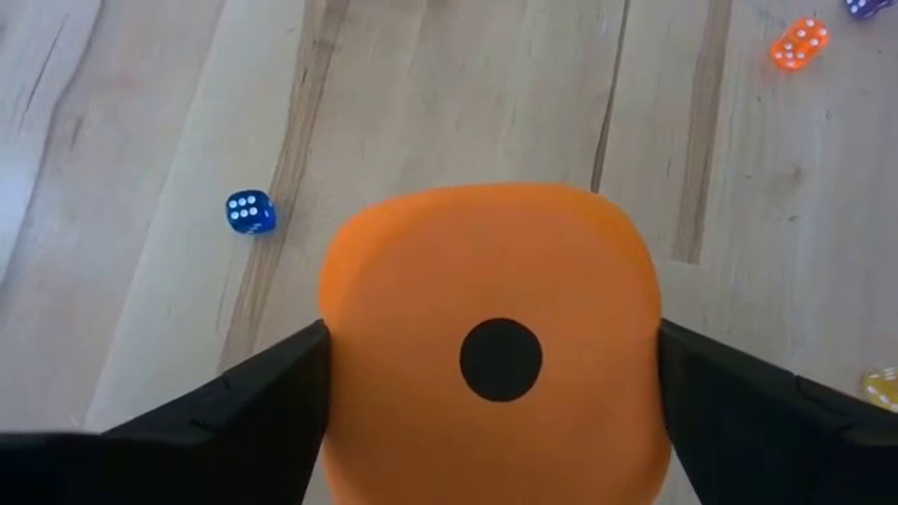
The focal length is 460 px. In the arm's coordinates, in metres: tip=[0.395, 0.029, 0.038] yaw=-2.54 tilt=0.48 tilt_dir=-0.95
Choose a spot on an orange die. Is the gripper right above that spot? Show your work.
Orange die: pixel (803, 41)
Where the gripper would land: (494, 335)
Error right in the picture: about 0.131 m
Error up in the picture: about 0.114 m
Picture right, in the arm's axes = (cos(yaw), sin(yaw)) = (cos(-2.54), sin(-2.54)) = (-0.824, -0.566)
Picture up, in the arm's axes = (-sin(yaw), cos(yaw)) = (0.566, -0.824)
Move = error right * picture right + error up * picture up = 0.131 * (-0.824, -0.566) + 0.114 * (0.566, -0.824) = (-0.043, -0.168) m
Target = tip + move = (0.395, 0.029) + (-0.043, -0.168) = (0.352, -0.139) m
Distance to move = sqrt((-0.043)^2 + (-0.168)^2) = 0.173 m
Lined up (within 0.02 m)? 0.173 >= 0.02, so no
